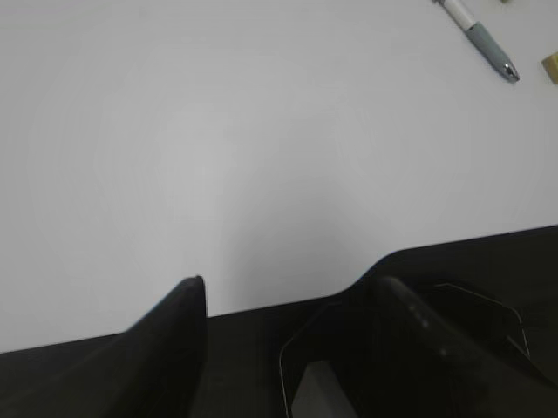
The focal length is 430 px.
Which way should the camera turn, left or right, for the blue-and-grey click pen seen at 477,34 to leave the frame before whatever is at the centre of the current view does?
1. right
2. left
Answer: 2
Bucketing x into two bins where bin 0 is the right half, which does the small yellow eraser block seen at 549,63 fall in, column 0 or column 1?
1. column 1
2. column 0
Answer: 2
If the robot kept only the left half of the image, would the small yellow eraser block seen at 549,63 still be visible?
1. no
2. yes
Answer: 1
